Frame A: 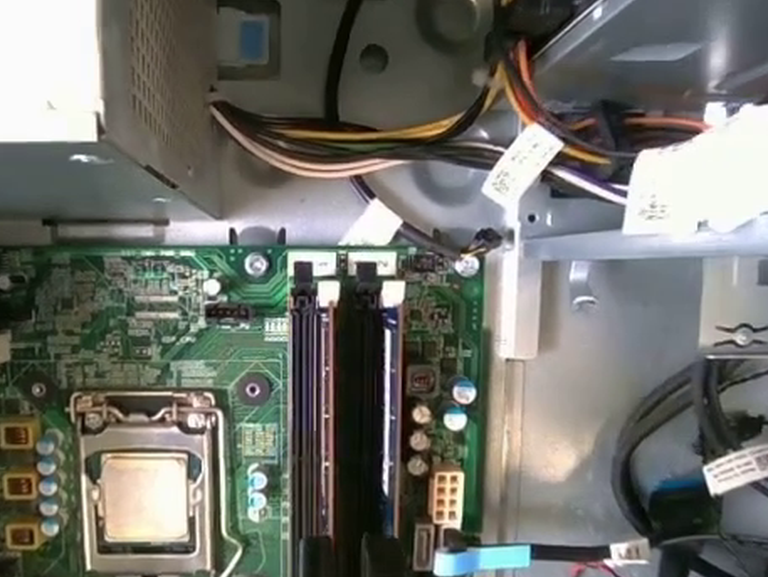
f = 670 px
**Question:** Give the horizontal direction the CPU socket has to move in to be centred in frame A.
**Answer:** Right.

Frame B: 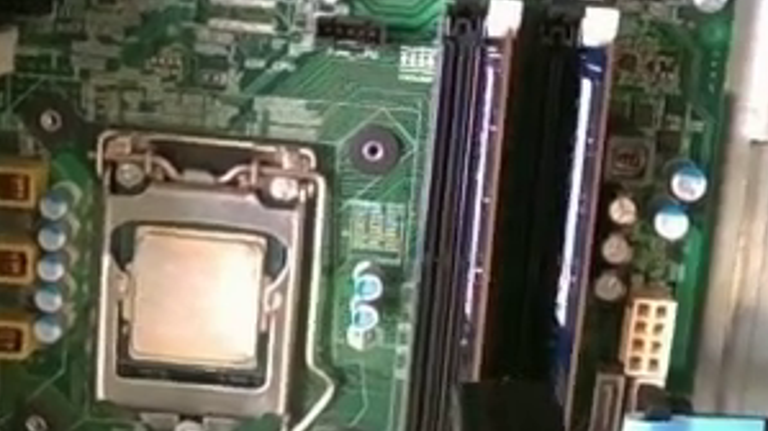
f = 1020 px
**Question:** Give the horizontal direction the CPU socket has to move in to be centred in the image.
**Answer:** Right.

